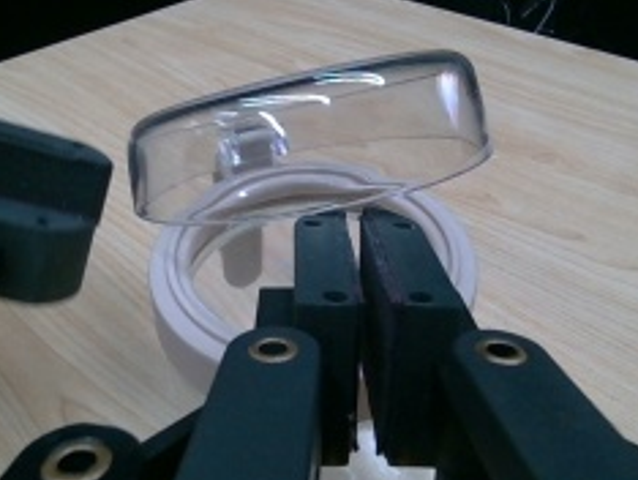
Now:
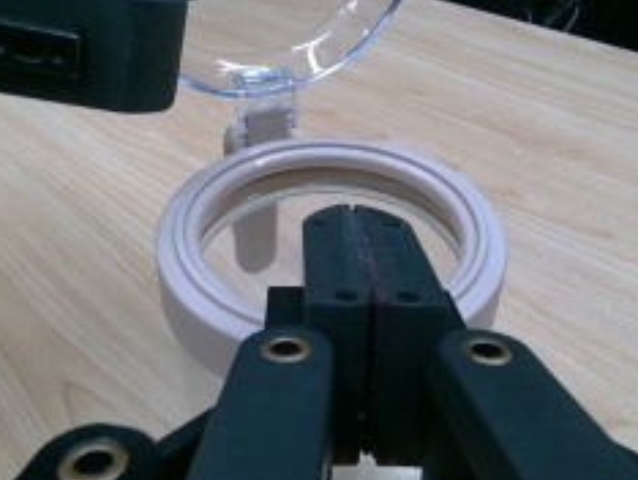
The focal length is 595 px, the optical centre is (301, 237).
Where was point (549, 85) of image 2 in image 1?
[523, 89]
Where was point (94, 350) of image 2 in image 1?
[88, 366]
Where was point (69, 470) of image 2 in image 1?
on the gripper
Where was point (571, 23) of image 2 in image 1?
[546, 16]
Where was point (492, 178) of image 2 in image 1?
[469, 184]
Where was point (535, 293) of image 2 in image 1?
[511, 297]
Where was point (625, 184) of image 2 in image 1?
[597, 186]
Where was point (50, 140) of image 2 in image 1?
hidden
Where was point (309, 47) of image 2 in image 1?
moved
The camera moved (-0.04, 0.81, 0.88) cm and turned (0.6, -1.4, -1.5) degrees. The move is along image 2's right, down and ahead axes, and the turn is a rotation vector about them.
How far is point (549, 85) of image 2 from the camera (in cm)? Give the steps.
Same point in image 1: (523, 89)
Lens distortion: small
With the camera's turn undone = (523, 89) rotated by (-0.6, 1.4, 1.5) degrees = (543, 100)
Shift in y = 100 - 85 = 15 px
Pixels from centre = 100 - 237 = -137 px
Depth = (focal length * move down - pixels from centre * move ahead) / shift = (595 * 0.81 - (-137) * 0.88) / 15 = (481.95 - (-120.56)) / 15 = 602.51 / 15 = 40.2 cm
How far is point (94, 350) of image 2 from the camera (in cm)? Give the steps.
Same point in image 1: (88, 366)
Lens distortion: small
With the camera's turn undone = (88, 366) rotated by (-0.6, 1.4, 1.5) degrees = (100, 366)
Shift in y = 366 - 350 = 16 px
Pixels from centre = 366 - 237 = 129 px
Depth = (focal length * move down - pixels from centre * move ahead) / shift = (595 * 0.81 - 129 * 0.88) / 16 = (481.95 - 113.52) / 16 = 368.43 / 16 = 23.0 cm
